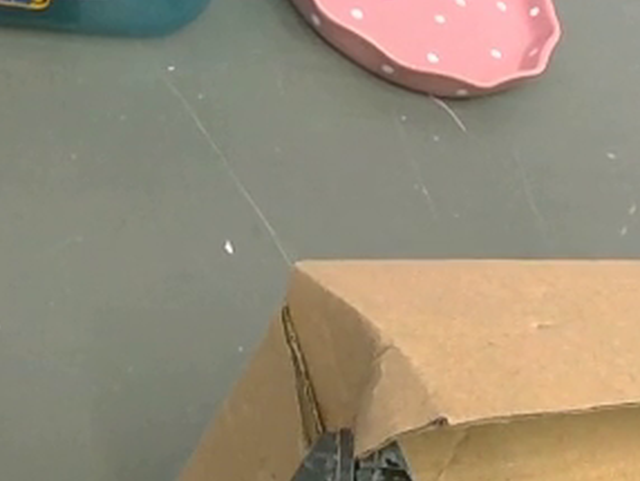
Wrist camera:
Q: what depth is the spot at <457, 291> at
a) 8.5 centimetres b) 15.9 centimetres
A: b
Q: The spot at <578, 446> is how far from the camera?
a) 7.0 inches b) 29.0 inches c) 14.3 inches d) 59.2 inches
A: a
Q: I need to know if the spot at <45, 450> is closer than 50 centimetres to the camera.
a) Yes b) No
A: a
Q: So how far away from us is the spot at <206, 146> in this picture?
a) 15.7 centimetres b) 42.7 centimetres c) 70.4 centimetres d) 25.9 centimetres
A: b
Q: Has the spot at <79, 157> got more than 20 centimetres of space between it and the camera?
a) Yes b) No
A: a
